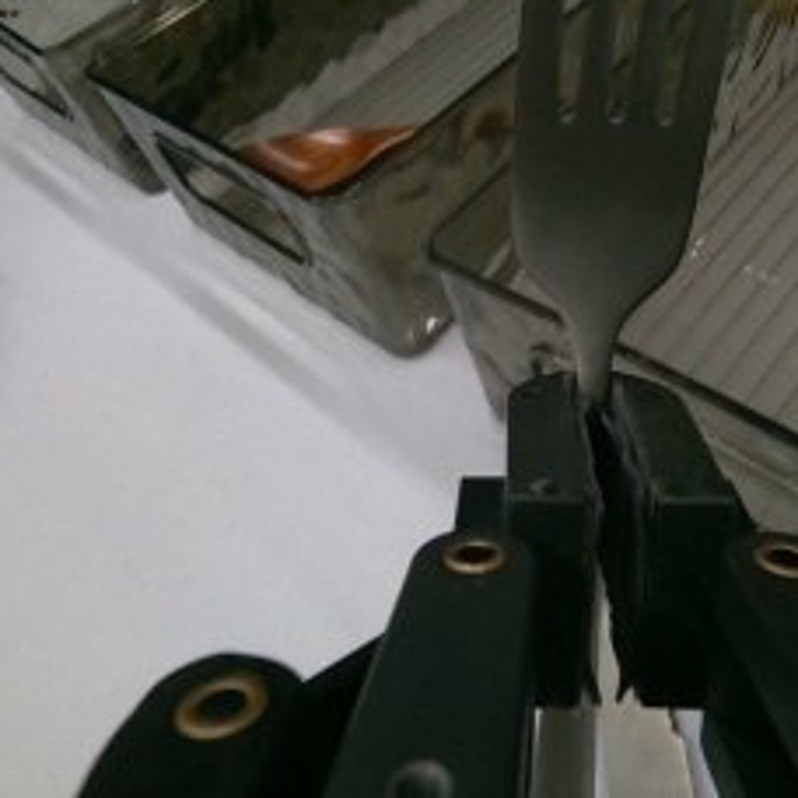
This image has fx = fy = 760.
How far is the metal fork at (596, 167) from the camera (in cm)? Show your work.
Physical span ≈ 2.0 cm
Edge pixels: (517, 154), (697, 184)
Apparent span = √((697 - 517)² + (184 - 154)²) = 182 px
Depth = focal length × physical span / apparent span = 760 × 2.0 / 182 = 8.4 cm
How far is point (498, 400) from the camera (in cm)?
23.9
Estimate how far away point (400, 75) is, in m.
0.381
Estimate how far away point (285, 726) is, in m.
0.053
